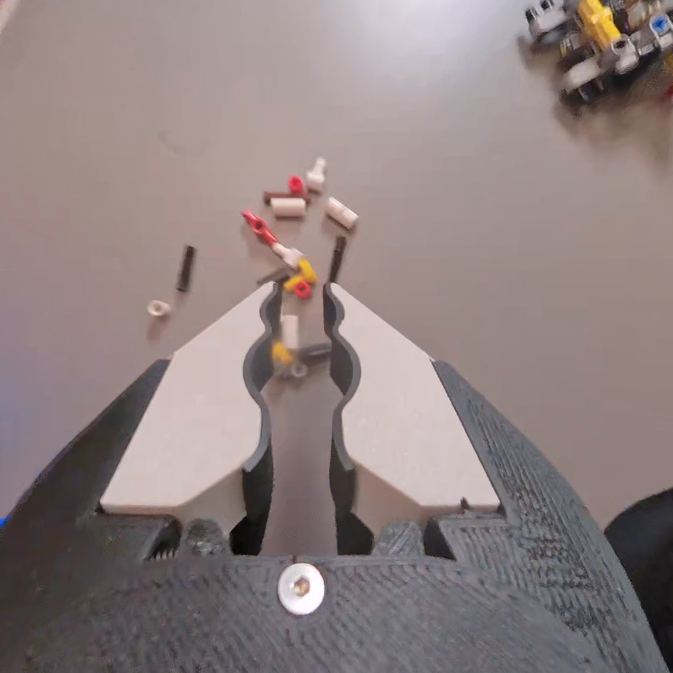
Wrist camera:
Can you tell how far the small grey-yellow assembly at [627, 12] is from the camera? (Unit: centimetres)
18.4
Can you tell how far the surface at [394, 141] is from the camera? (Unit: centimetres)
20.0
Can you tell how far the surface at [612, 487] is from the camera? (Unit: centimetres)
19.0
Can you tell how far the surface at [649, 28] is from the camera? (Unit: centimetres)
17.9
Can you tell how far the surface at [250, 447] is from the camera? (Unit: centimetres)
7.3
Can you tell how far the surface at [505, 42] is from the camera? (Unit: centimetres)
20.4
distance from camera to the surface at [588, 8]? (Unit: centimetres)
18.3
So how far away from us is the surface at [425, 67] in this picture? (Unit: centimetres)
20.3
